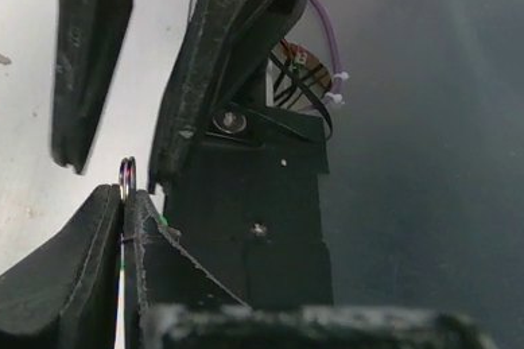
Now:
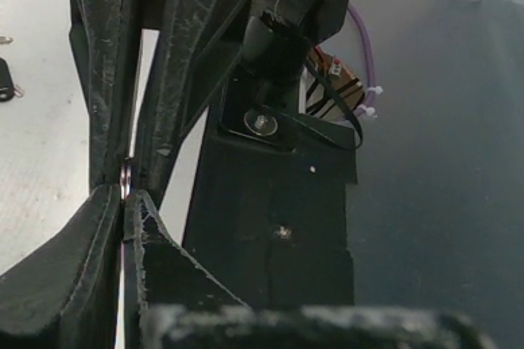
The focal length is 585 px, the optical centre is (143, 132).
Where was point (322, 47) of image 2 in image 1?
[287, 38]
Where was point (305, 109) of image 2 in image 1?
[272, 101]
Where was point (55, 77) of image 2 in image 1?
[19, 91]
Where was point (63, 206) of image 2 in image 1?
[36, 223]
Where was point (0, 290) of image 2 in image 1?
on the gripper
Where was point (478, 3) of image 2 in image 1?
out of view
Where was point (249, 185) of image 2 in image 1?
[222, 184]
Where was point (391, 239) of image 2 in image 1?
[365, 226]
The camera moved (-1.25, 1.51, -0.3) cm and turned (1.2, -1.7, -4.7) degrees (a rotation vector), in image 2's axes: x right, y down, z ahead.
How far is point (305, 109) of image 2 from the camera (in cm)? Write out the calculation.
Match in image 1: (272, 101)
Lens distortion: small
Corrected for the turn = (272, 101) rotated by (-1.2, 1.7, 4.7) degrees = (292, 125)
Disparity in y = 125 - 109 = 16 px
Pixels from centre = 125 - 132 = -7 px
Depth = (focal length · move down - pixels from centre · move ahead) / disparity = (585 · 1.51 - (-7) · (-0.3)) / 16 = (883.35 - 2.1) / 16 = 881.25 / 16 = 55.1 cm
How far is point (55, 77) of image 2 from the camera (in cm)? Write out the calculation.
Match in image 1: (19, 91)
Lens distortion: small
Corrected for the turn = (19, 91) rotated by (-1.2, 1.7, 4.7) degrees = (40, 94)
Disparity in y = 94 - 77 = 17 px
Pixels from centre = 94 - 132 = -38 px
Depth = (focal length · move down - pixels from centre · move ahead) / disparity = (585 · 1.51 - (-38) · (-0.3)) / 17 = (883.35 - 11.4) / 17 = 871.95 / 17 = 51.3 cm
